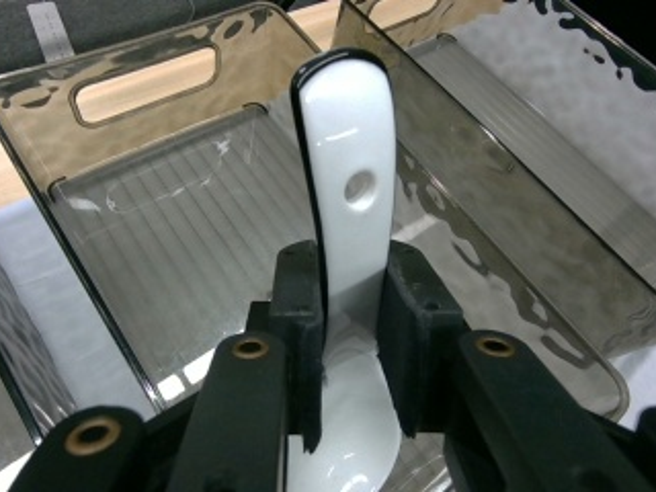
Measured from the camera, the spot at pixel [566, 109] is 34.9 cm away.
The spot at pixel [111, 171] has a depth from the camera of 25.8 cm.
The distance between the lens and the spot at pixel [443, 109] is 24.8 cm.
Between the spot at pixel [382, 275] and the spot at pixel [236, 251], the one more in the foreground is the spot at pixel [382, 275].
The estimated distance from the spot at pixel [544, 165] to the spot at pixel [382, 275] is 30.1 cm.
Relative to the camera, the spot at pixel [304, 292] sits at a depth of 8.4 cm.
From the spot at pixel [236, 251] to the spot at pixel [111, 171] it is 9.0 cm.
From the viewpoint of this photo, the spot at pixel [544, 165] is 34.2 cm away.
